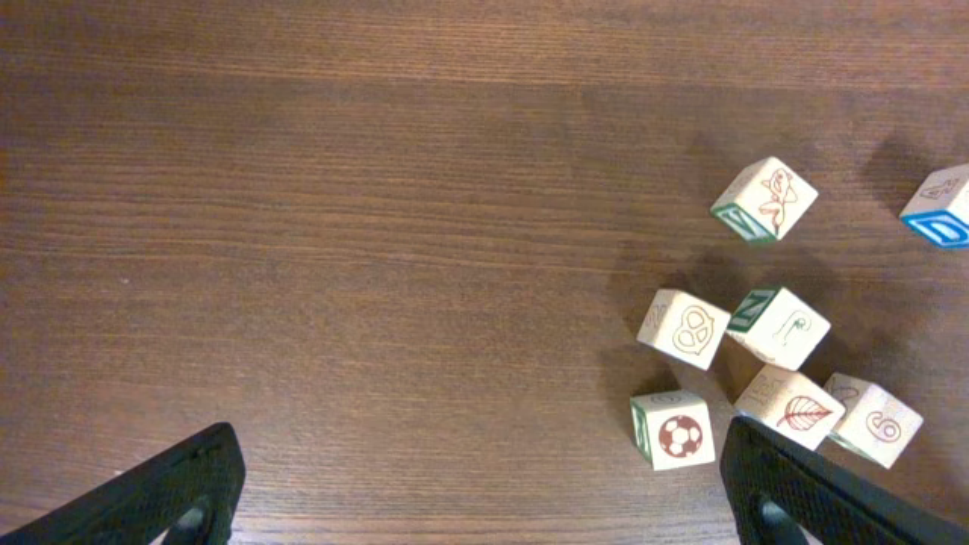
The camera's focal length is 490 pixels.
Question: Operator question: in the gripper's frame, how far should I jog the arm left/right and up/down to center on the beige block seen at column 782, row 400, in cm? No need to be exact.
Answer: right by 15 cm / down by 9 cm

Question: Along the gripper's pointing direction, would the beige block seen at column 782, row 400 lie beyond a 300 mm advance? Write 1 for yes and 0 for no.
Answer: 0

